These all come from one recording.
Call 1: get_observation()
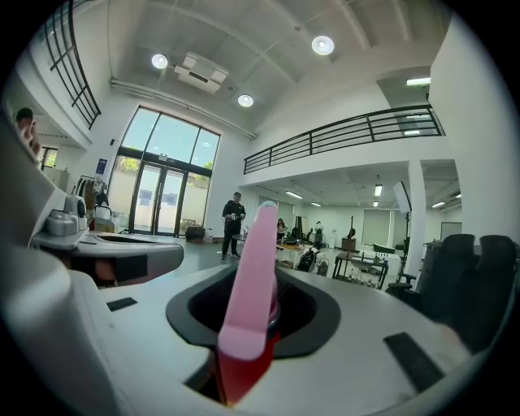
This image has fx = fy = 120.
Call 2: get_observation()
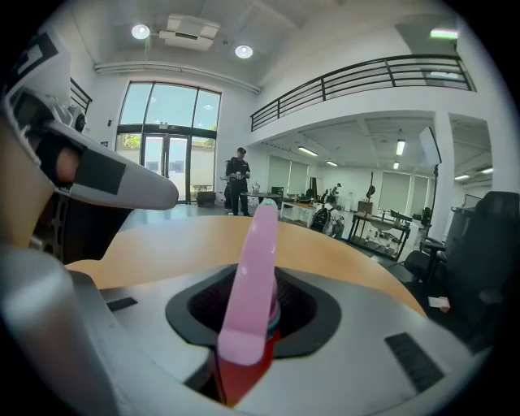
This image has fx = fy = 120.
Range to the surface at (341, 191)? Close to 5.09 m.
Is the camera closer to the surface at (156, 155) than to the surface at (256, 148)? Yes.
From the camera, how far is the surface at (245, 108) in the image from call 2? Looks like 3.43 m.
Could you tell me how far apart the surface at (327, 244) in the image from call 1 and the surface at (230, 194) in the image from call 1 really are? I'd say 5.13 m.
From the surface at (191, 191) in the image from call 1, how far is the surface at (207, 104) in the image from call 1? roughly 2.94 m
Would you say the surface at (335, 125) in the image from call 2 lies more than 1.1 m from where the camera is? Yes.
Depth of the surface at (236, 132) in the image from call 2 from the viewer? The depth is 3.50 m.
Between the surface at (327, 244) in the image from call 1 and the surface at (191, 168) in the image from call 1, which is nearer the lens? The surface at (191, 168) in the image from call 1 is closer.
